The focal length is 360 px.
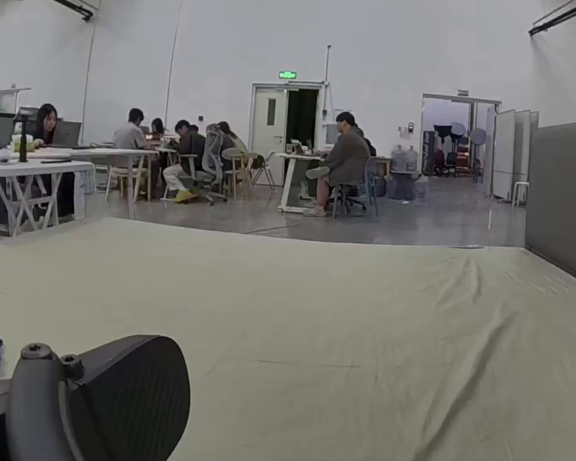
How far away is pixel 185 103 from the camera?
732.8 cm

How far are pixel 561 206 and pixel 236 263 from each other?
3.550ft

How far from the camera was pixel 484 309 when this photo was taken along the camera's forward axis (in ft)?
2.529

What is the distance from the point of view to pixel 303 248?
1.352m

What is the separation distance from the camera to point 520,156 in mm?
5455

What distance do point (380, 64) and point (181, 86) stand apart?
4270 millimetres

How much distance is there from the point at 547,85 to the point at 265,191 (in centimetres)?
639.3

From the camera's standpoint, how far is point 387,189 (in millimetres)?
6283

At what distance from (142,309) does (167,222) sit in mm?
3247

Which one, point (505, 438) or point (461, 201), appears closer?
point (505, 438)

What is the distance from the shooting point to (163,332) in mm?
710

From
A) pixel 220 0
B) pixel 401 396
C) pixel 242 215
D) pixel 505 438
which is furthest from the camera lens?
pixel 220 0

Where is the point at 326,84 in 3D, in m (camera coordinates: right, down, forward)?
(0.692, -2.880, 6.757)

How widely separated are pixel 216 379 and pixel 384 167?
615.6 centimetres

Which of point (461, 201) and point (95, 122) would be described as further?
point (95, 122)

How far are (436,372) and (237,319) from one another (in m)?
0.424

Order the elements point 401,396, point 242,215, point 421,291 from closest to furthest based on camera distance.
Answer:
point 401,396, point 421,291, point 242,215

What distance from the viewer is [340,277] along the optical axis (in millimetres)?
1045

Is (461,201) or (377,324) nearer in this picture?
(377,324)

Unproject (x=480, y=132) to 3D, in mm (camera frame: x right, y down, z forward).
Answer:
(4141, -2090, 6848)

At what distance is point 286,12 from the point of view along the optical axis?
656.5 centimetres

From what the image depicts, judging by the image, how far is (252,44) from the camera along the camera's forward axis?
6.833 m

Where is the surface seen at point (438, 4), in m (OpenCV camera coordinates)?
(2.925, -4.647, 5.954)
